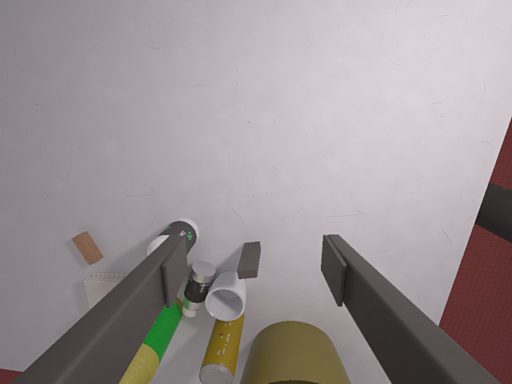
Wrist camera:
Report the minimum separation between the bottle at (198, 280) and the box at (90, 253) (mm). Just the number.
172

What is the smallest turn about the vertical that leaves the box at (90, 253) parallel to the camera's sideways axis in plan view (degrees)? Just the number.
66

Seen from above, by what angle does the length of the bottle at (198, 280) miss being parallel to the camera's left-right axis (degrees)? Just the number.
71

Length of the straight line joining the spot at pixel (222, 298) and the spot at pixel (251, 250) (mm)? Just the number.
132

